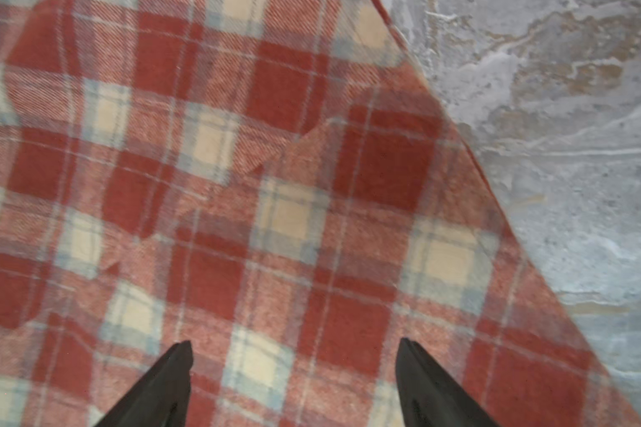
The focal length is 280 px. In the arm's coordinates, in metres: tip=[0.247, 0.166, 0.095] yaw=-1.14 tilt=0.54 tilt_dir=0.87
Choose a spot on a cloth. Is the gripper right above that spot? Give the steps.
Cloth: at (194, 163)
Where the gripper would land: (335, 289)
Gap right in the image ~ -0.094 m
Gap up in the image ~ 0.075 m
Image right, in the arm's axes = (cos(yaw), sin(yaw)) = (cos(-1.14), sin(-1.14)) = (0.418, -0.909)
Image up, in the arm's axes = (-sin(yaw), cos(yaw)) = (0.909, 0.418)
Move = gap right * image right + gap up * image up = -0.094 * (0.418, -0.909) + 0.075 * (0.909, 0.418) = (0.029, 0.117) m
Target = tip + move = (0.247, 0.166) + (0.029, 0.117) = (0.276, 0.283) m
Length of the move = sqrt(0.029**2 + 0.117**2) = 0.121 m
Lined up (within 0.02 m)? 0.121 >= 0.02, so no
